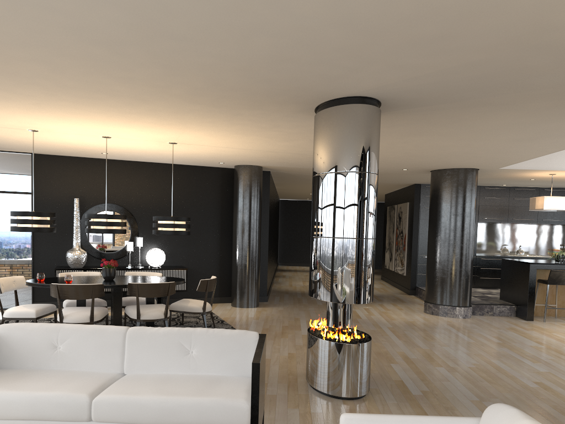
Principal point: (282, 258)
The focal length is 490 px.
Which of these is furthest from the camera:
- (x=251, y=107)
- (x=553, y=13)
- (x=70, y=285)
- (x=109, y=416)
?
(x=70, y=285)

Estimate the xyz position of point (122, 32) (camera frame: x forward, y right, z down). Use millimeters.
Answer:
(3015, -989, -1397)

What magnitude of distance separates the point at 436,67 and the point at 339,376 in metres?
2.69

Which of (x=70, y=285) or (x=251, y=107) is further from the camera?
(x=70, y=285)

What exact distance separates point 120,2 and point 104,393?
2.25 meters

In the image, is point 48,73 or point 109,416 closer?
point 109,416

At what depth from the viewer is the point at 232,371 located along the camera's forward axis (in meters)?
3.50

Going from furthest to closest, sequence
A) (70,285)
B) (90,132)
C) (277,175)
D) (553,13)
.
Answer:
(277,175) → (90,132) → (70,285) → (553,13)

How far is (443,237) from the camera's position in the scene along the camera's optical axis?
903 cm

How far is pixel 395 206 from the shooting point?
13838 millimetres

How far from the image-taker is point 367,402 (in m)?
4.44

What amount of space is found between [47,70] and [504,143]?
535cm

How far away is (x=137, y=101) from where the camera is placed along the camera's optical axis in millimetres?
4707

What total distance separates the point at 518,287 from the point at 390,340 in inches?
147

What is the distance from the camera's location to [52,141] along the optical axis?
283 inches

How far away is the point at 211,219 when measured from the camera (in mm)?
9725

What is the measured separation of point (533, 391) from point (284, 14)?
4.27 metres

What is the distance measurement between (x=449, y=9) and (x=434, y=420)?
2080 millimetres

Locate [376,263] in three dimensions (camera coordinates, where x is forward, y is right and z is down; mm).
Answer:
(20020, 3867, 179)

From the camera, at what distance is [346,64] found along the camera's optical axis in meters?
3.48

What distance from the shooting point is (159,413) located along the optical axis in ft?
9.59

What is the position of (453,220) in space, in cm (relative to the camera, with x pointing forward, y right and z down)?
(892, 314, -71)

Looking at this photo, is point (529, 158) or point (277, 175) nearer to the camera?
point (529, 158)
